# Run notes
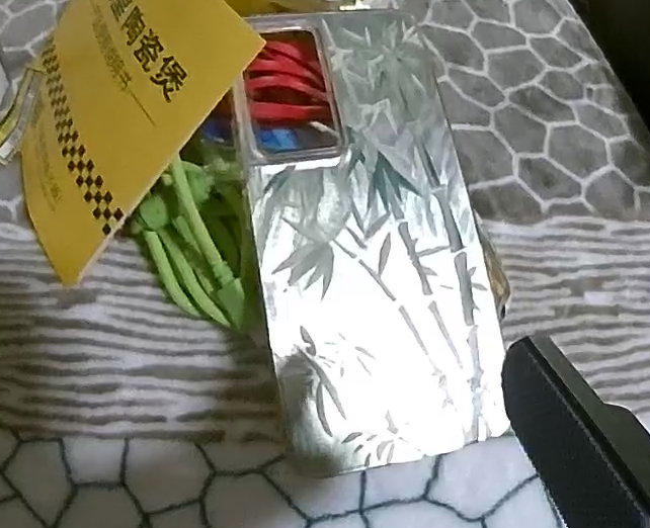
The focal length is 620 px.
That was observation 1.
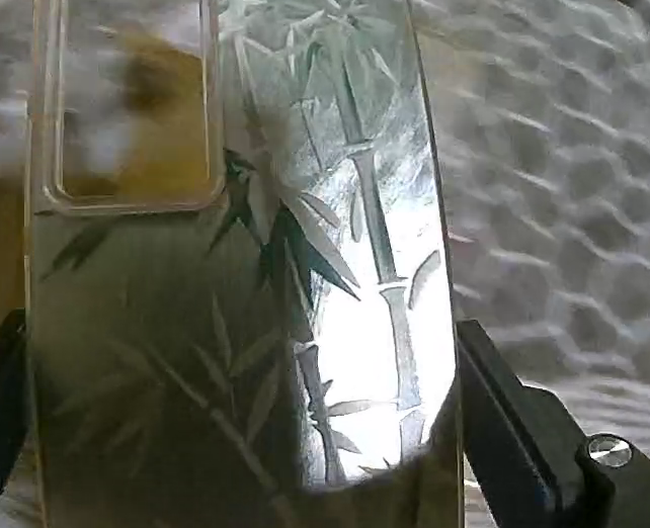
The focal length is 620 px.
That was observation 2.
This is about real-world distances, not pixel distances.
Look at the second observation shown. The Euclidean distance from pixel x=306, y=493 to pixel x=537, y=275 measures 18.5 cm.
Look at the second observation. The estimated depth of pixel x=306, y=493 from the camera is 10.2 cm.
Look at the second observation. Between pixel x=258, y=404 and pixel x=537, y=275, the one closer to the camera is pixel x=258, y=404.
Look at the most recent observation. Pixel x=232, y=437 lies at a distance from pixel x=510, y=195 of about 21.1 cm.
